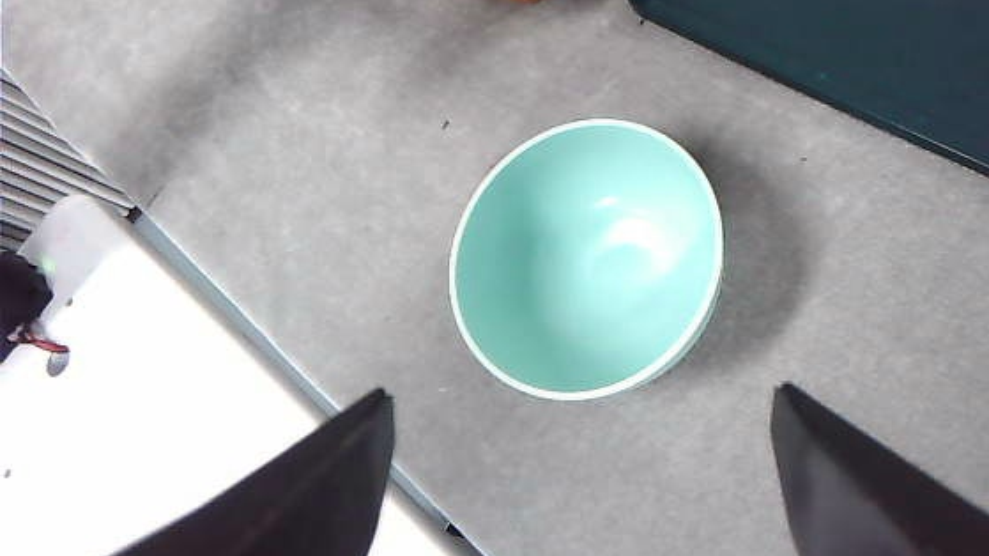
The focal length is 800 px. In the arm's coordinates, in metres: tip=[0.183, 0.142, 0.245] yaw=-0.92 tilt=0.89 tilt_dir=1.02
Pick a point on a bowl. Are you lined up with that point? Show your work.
Bowl: pixel (588, 255)
Spot straight below the gripper: (808, 528)
Gap right in the image: about -0.086 m
Gap up in the image: about 0.121 m
Image right, in the arm's axes = (cos(yaw), sin(yaw)) = (cos(-0.92), sin(-0.92)) = (0.606, -0.796)
Image up, in the arm's axes = (-sin(yaw), cos(yaw)) = (0.796, 0.606)
Move = gap right * image right + gap up * image up = -0.086 * (0.606, -0.796) + 0.121 * (0.796, 0.606) = (0.044, 0.142) m
Goal = tip + move = (0.183, 0.142) + (0.044, 0.142) = (0.227, 0.284) m
Distance to move = sqrt(0.044^2 + 0.142^2) = 0.149 m
Lined up (within 0.02 m)? 0.149 >= 0.02, so no
